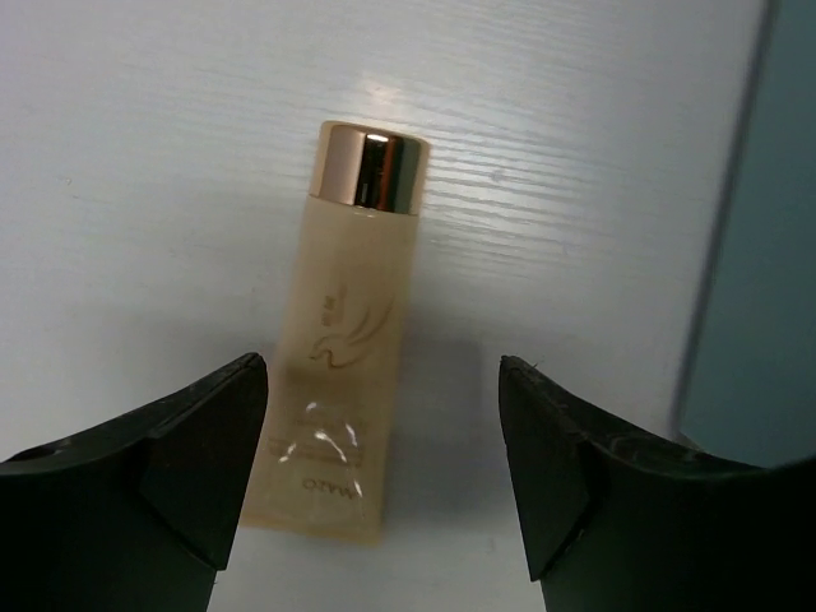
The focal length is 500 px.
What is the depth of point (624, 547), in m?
0.07
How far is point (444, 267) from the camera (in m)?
0.17
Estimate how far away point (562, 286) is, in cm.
17.0
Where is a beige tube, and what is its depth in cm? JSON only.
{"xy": [319, 471], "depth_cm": 17.3}
